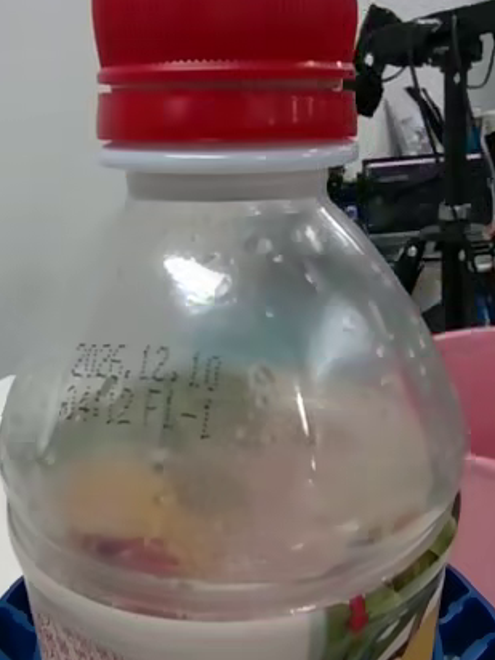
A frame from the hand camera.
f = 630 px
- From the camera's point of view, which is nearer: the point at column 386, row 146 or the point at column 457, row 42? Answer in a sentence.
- Looking at the point at column 386, row 146 and the point at column 457, row 42, the camera sits closer to the point at column 457, row 42.
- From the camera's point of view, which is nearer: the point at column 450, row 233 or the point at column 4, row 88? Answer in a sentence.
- Looking at the point at column 450, row 233 and the point at column 4, row 88, the camera sits closer to the point at column 450, row 233.
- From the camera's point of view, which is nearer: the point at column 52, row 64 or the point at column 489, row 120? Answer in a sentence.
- Looking at the point at column 52, row 64 and the point at column 489, row 120, the camera sits closer to the point at column 52, row 64.
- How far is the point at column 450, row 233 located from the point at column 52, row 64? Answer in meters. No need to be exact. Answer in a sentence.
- The estimated distance from the point at column 52, row 64 to the point at column 450, row 233 is 1.0 meters.
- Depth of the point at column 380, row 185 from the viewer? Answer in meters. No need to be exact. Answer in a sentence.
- Measured from the camera, the point at column 380, row 185 is 1.2 meters away.
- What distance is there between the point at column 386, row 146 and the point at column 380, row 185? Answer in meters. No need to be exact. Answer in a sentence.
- distance from the point at column 386, row 146 to the point at column 380, row 185 is roughly 1.4 meters
